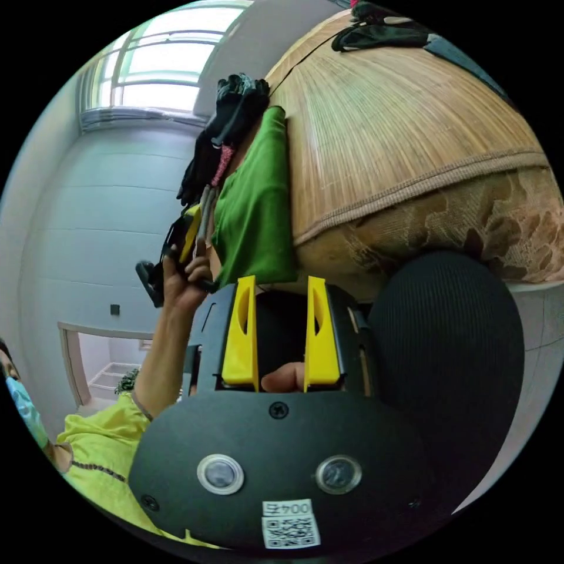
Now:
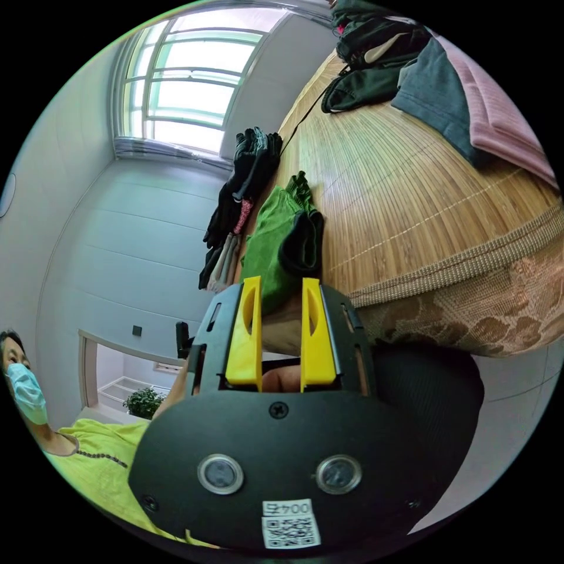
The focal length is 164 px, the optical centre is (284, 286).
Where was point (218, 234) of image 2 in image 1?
[193, 186]
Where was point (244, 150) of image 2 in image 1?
[229, 90]
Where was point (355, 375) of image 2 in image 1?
on the gripper
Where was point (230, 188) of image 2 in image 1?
[209, 133]
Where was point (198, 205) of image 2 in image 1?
[171, 165]
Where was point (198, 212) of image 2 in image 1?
[170, 173]
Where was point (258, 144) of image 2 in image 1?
[245, 85]
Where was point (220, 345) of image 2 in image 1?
moved
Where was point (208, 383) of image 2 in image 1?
on the gripper
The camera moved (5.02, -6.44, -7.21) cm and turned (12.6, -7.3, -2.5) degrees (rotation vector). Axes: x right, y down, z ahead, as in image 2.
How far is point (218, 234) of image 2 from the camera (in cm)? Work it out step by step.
Match in image 1: (193, 186)
Lens distortion: too large to triangulate
Estimated depth ≈ 112.5 cm
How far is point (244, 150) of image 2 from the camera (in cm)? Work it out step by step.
Match in image 1: (229, 90)
Lens distortion: too large to triangulate
Estimated depth ≈ 62.8 cm
